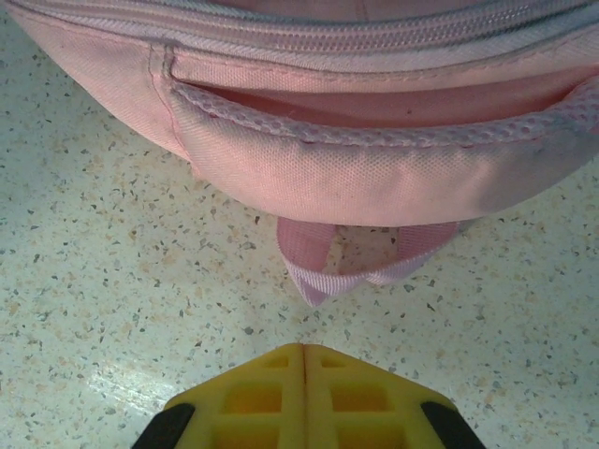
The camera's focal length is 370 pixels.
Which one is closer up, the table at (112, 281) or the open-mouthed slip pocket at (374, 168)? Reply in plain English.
In this photo, of the table at (112, 281) and the open-mouthed slip pocket at (374, 168), the one closer to the camera is the open-mouthed slip pocket.
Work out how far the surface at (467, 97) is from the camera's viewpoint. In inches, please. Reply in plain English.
The estimated depth of the surface at (467, 97) from the camera is 4.0 inches.
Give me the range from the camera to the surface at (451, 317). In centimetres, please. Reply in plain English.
From the lens, the surface at (451, 317) is about 15.4 centimetres away.
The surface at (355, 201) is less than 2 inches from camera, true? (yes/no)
no
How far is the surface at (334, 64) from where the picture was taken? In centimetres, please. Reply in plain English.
In this image, the depth of the surface at (334, 64) is roughly 9.6 centimetres.
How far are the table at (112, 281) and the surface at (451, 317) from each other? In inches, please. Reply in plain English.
Measured in 3D, the distance from the table at (112, 281) to the surface at (451, 317) is 5.9 inches.
